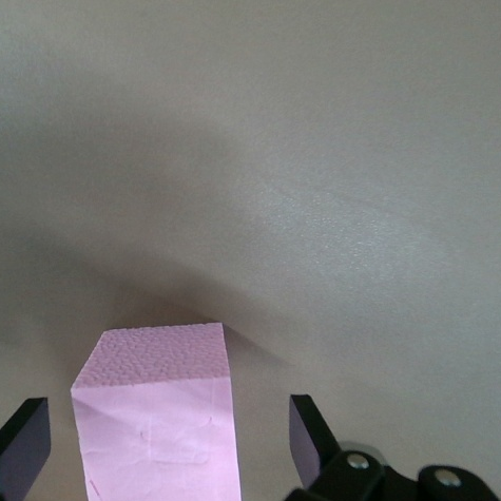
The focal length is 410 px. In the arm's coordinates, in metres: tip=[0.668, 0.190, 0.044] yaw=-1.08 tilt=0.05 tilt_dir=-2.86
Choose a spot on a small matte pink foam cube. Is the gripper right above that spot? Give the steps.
Small matte pink foam cube: pixel (153, 387)
Going straight down, the gripper lands at: (169, 403)
Error right in the image ≈ -0.005 m
Error up in the image ≈ 0.012 m
Image right, in the arm's axes = (cos(yaw), sin(yaw)) = (cos(-1.08), sin(-1.08)) = (0.471, -0.882)
Image up, in the arm's axes = (-sin(yaw), cos(yaw)) = (0.882, 0.471)
Move = error right × image right + error up × image up = -0.005 × (0.471, -0.882) + 0.012 × (0.882, 0.471) = (0.008, 0.010) m
New position = tip + move = (0.668, 0.190) + (0.008, 0.010) = (0.676, 0.200) m
Distance to move = √(0.008² + 0.010²) = 0.013 m
Lined up (within 0.02 m)? 0.013 < 0.02, so yes
